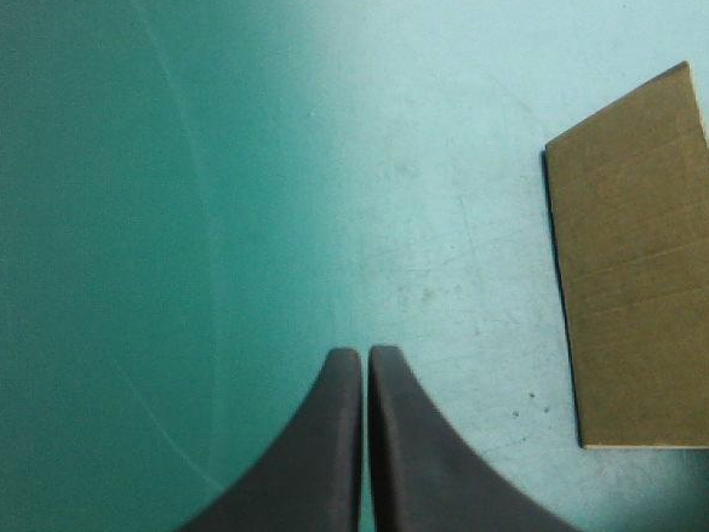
What's the z-distance of the spot at x=526, y=81 from the camera? Give it in millimetres. A rough figure will do. Use a full sentence.
The camera is separated from the spot at x=526, y=81 by 357 mm.

Is the spot at x=131, y=107 nearer than 600 mm to the camera or not?
yes

Taking depth into account, what's the distance between the spot at x=18, y=137 and the spot at x=131, y=107? Give it in millimetres. A rough figure will do. Use a full sentence.
The vector from the spot at x=18, y=137 to the spot at x=131, y=107 has a length of 60 mm.

What's the distance from my viewpoint to the spot at x=5, y=515? Give it in millimetres. A rough figure will do. Use a full sentence.
The camera sees the spot at x=5, y=515 at a depth of 288 mm.

So how far away from us is the spot at x=657, y=459 in this picture? Give it in millimetres. A rough figure will do. Use a full sentence.
From the lens, the spot at x=657, y=459 is about 314 mm away.

Checking: how far is the spot at x=526, y=81 from the spot at x=657, y=459? Give it in millimetres. A rough figure will do. Use a full sentence.
Going straight from the spot at x=526, y=81 to the spot at x=657, y=459 covers 220 mm.

I'd like the distance from the camera to the spot at x=18, y=137. Give it in millimetres. A rough figure will do. Tell me briefly.
The scene depth at the spot at x=18, y=137 is 324 mm.

